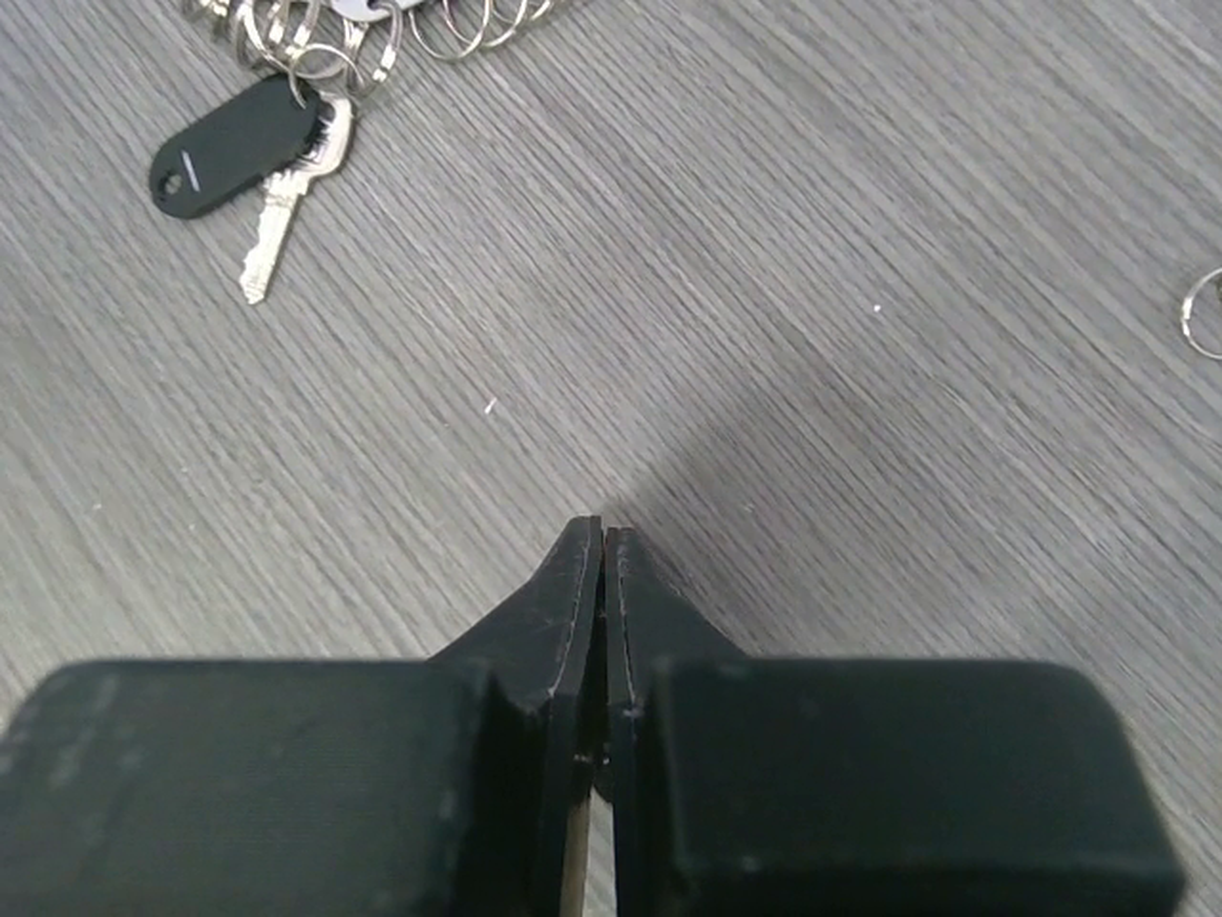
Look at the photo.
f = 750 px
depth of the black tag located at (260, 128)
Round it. 0.18m
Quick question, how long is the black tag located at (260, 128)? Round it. 0.05m
